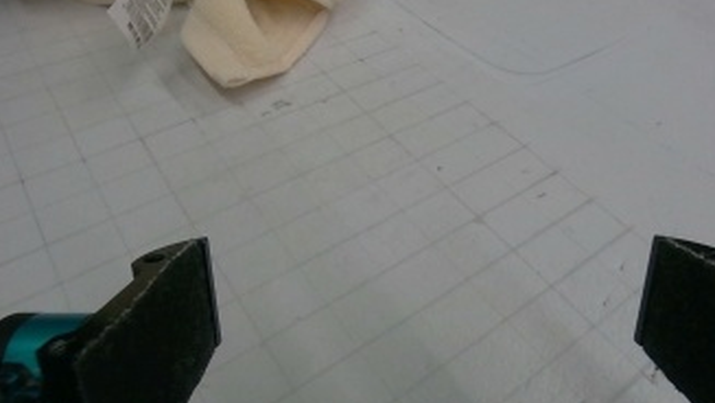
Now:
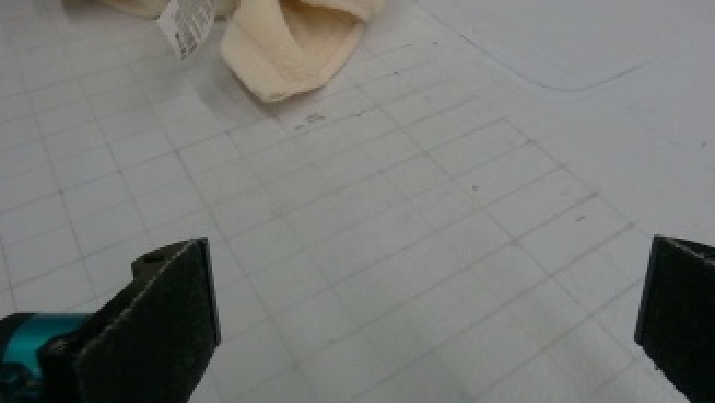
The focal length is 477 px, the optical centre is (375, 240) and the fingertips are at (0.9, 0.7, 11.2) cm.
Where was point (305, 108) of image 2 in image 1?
[270, 94]
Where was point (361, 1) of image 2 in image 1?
out of view
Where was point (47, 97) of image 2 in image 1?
[5, 87]
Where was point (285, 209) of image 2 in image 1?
[252, 192]
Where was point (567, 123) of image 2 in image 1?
[529, 105]
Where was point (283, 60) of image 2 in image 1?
[243, 45]
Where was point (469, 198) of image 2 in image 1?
[433, 178]
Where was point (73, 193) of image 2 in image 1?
[35, 182]
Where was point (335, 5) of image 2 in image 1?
out of view
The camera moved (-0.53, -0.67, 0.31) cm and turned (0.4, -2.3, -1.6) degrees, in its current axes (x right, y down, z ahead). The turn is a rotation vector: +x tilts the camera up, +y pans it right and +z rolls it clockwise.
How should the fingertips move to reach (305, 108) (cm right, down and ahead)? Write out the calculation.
Same point in image 1: (270, 94)
Lens distortion: small
Corrected for the turn = (270, 94) rotated by (-0.4, 2.3, 1.6) degrees = (294, 96)
Parallax in y = 96 - 108 = -12 px
Pixels from centre = 96 - 240 = -144 px
Depth = (focal length * move down - pixels from centre * move ahead) / parallax = (477 * (-0.67) - (-144) * 0.31) / (-12) = (-319.59 - (-44.64)) / (-12) = -274.95 / (-12) = 22.9 cm
Right of the camera = (x - centre x) * depth / focal length = (305 - 375) * 22.9 / 477 = -3.4 cm
Down from the camera = (y - centre y) * depth / focal length = (108 - 240) * 22.9 / 477 = -6.3 cm
From the fingertips = (right, down, depth) - fingertips = (-3.4, -6.3, 22.9) - (0.9, 0.7, 11.2) = (-4.3, -7.0, 11.7) cm
Would closing now pinch that exact spot? no
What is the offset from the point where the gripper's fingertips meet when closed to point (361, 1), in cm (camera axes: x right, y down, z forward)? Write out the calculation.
Same point in image 1: out of view, so can't triangulate
Depth: about 26.1 cm
Right of the camera = (x - centre x) * depth / focal length = (361 - 375) * 26.1 / 477 = -0.8 cm
Down from the camera = (y - centre y) * depth / focal length = (1 - 240) * 26.1 / 477 = -13.1 cm
From the fingertips = (right, down, depth) - fingertips = (-0.8, -13.1, 26.1) - (0.9, 0.7, 11.2) = (-1.7, -13.8, 14.9) cm
Would closing now pinch that exact spot? no
